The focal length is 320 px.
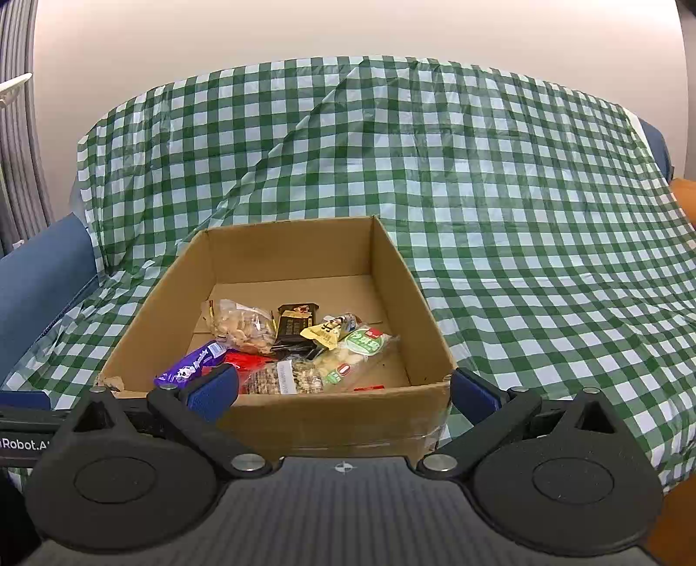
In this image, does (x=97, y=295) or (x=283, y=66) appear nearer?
(x=97, y=295)

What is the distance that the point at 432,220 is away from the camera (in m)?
0.64

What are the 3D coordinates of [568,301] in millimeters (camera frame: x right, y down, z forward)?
(414, 20, 495)

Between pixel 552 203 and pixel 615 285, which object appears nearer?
pixel 615 285

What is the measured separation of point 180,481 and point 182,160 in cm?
75.0

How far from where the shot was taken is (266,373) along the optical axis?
0.953ft

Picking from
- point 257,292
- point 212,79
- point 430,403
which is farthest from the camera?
point 212,79

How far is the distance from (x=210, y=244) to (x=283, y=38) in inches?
22.68

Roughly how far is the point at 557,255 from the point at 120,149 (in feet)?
3.35

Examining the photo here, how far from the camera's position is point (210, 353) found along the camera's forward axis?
1.134 feet

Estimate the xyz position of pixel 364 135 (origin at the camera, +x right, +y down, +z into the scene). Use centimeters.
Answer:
(4.6, -33.2, 64.4)

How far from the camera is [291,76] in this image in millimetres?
613

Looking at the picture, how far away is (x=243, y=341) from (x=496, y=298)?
1.332 feet

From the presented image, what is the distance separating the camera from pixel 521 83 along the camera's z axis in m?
0.64

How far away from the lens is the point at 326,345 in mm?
323

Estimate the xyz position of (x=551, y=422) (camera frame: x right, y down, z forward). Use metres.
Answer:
(0.059, 0.037, 0.073)

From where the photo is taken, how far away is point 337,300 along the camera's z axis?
479 millimetres

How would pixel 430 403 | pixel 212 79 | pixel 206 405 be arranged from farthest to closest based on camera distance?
pixel 212 79 > pixel 430 403 > pixel 206 405

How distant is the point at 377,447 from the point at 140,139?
2.587 ft

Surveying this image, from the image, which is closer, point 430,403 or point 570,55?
point 430,403

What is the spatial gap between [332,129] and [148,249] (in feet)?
1.64

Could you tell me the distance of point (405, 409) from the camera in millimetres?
211

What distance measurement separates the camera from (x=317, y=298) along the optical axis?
484 mm
